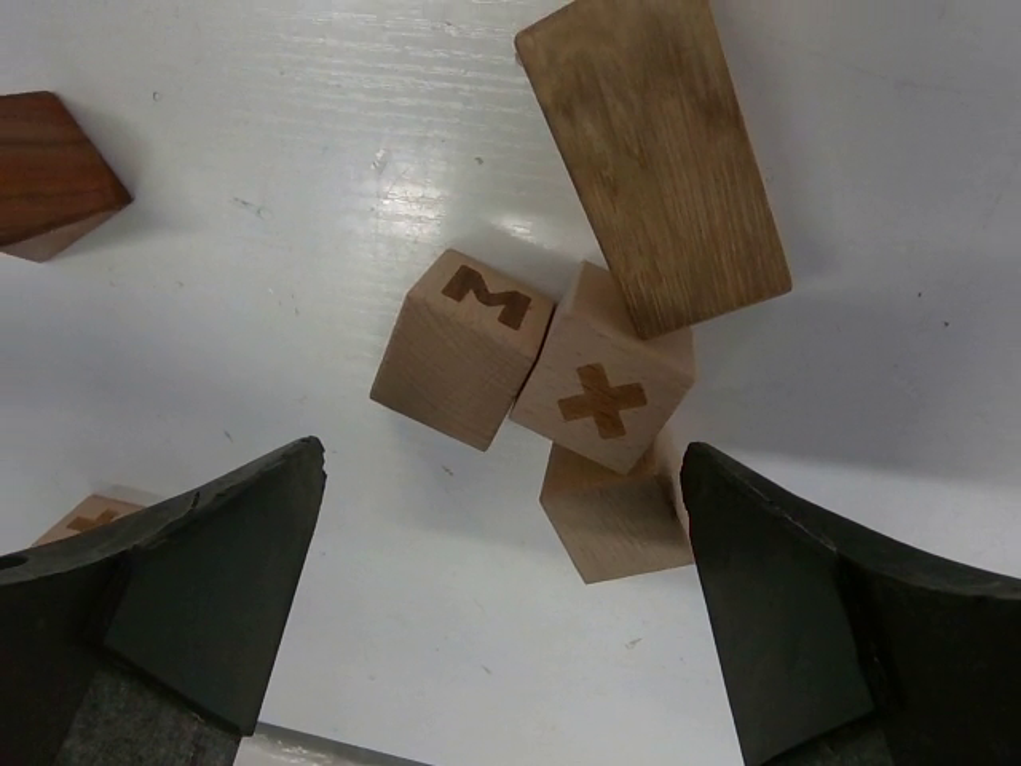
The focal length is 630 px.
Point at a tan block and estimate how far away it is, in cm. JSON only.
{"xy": [466, 342], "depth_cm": 13.1}
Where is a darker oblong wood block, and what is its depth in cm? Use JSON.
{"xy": [61, 190], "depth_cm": 14.3}
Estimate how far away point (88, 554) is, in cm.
8.1
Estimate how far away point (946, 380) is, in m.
0.147
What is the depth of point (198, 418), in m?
0.195
